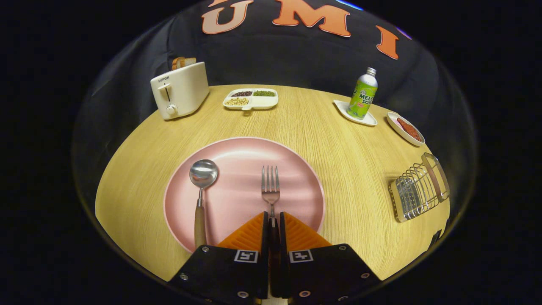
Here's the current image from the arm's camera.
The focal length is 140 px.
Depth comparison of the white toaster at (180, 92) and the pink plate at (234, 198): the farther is the white toaster.
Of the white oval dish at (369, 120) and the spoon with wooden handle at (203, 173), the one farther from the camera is the white oval dish.
